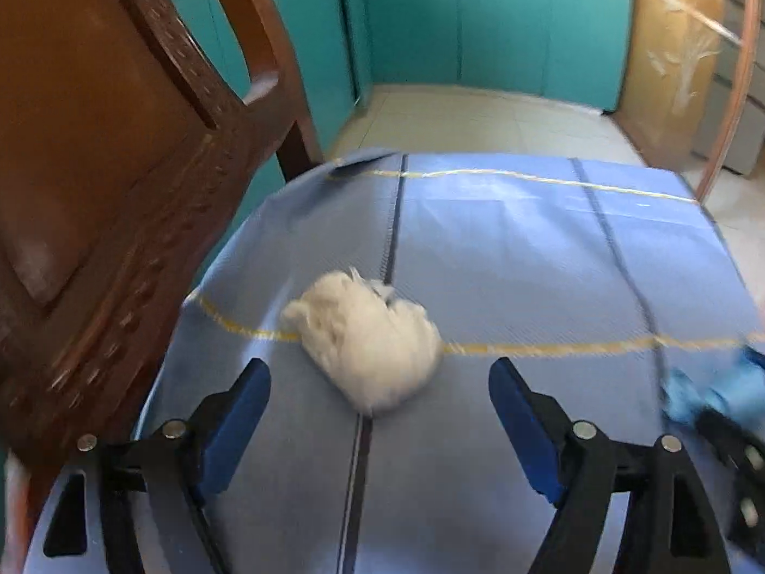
Q1. Find the crumpled white wad in the camera frame (x right, y down, z forward) and report its coordinates in m.
A1. -0.003, 0.025, 0.124

